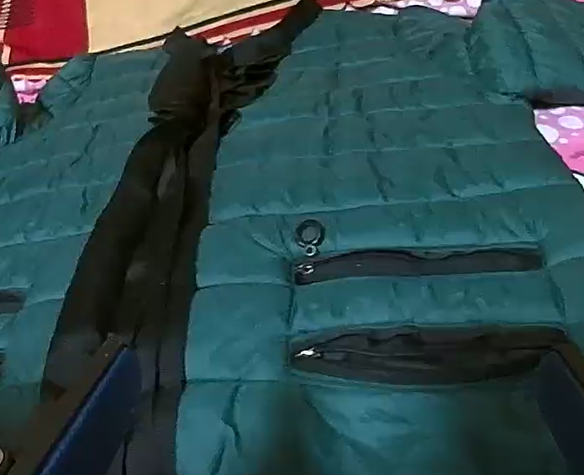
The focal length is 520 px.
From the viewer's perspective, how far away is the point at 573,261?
0.680 feet

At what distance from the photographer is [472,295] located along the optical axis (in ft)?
0.687

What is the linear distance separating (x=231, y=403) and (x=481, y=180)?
0.165 metres

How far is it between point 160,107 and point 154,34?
0.238m

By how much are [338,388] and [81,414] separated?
0.122m

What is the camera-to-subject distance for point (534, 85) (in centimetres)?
31.8

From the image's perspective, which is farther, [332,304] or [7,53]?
[7,53]

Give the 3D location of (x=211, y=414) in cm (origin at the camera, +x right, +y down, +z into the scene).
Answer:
(-3.2, 6.9, 19.6)

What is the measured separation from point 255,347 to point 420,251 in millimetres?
85

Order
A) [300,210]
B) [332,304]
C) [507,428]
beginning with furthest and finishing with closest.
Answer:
[300,210] > [332,304] > [507,428]

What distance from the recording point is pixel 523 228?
228 millimetres

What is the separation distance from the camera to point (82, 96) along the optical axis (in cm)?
47.7

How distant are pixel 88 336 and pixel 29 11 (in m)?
0.573

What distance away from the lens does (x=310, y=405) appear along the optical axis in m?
0.193

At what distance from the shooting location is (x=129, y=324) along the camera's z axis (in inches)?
9.25

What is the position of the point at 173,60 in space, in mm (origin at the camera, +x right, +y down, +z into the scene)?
(-118, -172, 481)

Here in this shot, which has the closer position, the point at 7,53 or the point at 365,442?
the point at 365,442

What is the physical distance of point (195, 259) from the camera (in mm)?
252

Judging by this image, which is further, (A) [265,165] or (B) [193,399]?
(A) [265,165]

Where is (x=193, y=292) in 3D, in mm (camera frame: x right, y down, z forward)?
(-45, 25, 237)

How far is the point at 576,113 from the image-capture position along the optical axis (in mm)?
324

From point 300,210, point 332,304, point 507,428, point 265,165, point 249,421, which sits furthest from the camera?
point 265,165

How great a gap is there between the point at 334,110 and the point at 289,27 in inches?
7.64
